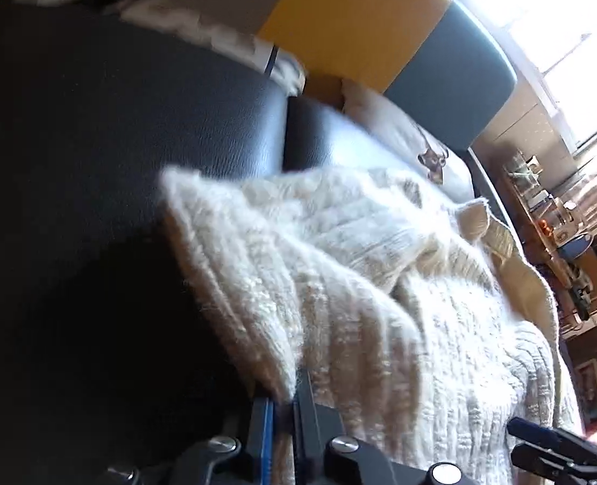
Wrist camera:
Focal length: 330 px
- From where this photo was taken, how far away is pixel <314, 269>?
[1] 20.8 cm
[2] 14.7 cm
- 2
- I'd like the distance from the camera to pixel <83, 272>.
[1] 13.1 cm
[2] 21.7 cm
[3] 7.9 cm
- 1
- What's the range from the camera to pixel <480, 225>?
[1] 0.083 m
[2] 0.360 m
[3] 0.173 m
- 2
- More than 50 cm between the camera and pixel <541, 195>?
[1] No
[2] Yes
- 2
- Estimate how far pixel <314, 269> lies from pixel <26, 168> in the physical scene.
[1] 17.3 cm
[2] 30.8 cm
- 1
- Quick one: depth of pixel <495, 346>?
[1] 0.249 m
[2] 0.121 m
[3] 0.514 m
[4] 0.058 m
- 1
